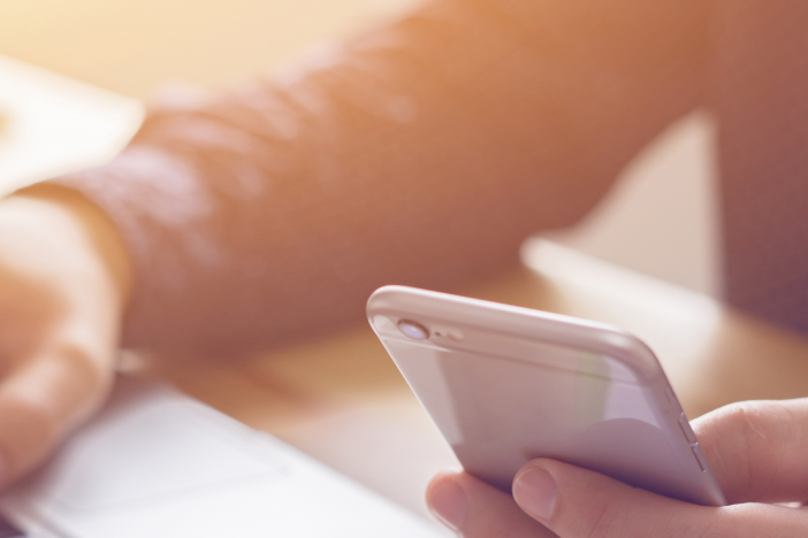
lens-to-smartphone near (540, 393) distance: 521 mm
